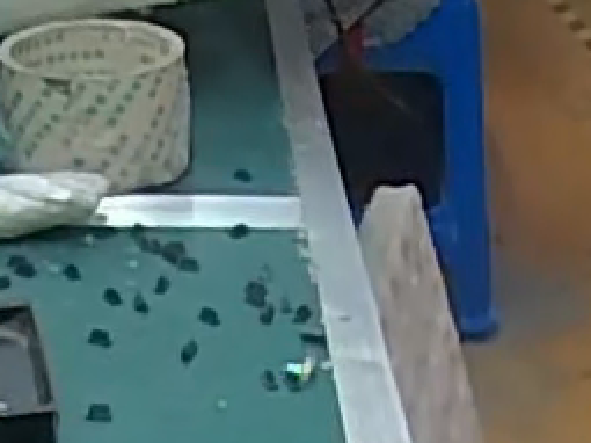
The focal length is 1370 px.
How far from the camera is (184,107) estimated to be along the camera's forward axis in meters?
0.614

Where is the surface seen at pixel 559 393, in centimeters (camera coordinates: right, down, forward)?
(35.2, 22.9, 195.1)

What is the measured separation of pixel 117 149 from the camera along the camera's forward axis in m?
0.589

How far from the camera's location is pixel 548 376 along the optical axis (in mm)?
1991

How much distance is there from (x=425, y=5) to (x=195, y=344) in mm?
1445

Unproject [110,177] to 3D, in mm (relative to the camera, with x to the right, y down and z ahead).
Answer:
(-81, -19, 594)

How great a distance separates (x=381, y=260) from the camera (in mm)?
1075

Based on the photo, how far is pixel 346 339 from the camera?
19.53 inches

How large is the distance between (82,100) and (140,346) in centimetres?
13.3

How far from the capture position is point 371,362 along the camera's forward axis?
1.587 feet

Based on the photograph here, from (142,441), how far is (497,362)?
1.587 meters

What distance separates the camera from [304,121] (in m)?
0.687

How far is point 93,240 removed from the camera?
562 millimetres

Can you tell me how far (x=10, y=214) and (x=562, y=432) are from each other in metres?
1.414

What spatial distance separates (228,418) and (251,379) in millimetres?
23

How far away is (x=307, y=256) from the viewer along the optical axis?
553mm

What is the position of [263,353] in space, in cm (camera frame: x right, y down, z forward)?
(-1.2, 4.6, 48.7)
